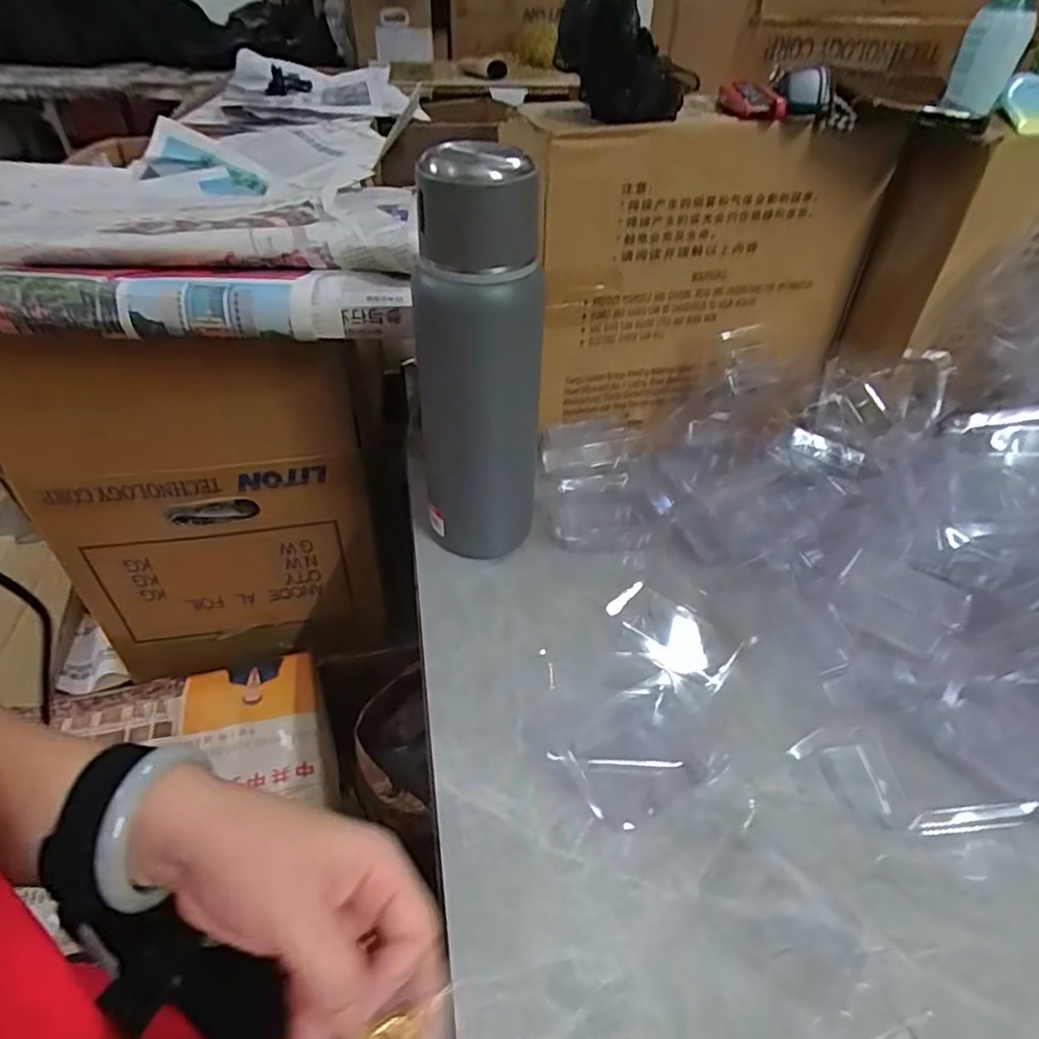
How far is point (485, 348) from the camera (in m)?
0.399
